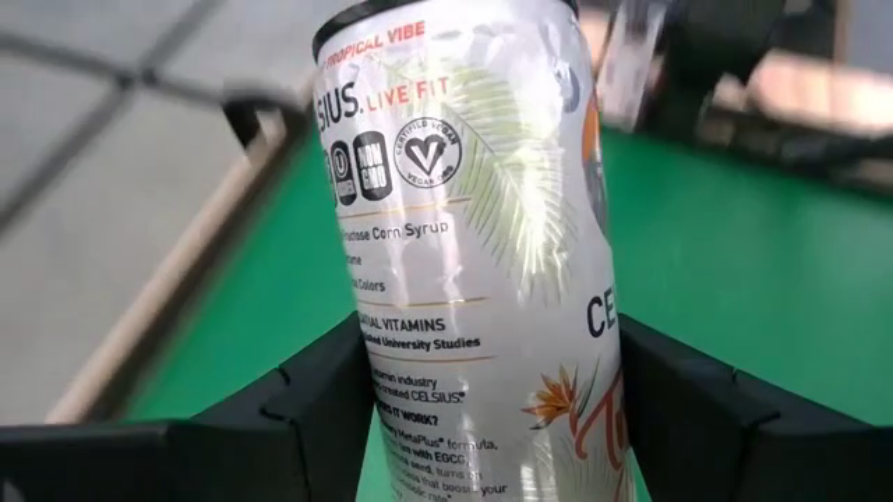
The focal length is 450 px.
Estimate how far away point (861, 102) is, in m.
0.440
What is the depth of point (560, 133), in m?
0.078
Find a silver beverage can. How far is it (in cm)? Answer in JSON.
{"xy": [475, 239], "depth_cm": 7.6}
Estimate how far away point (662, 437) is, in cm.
8.1
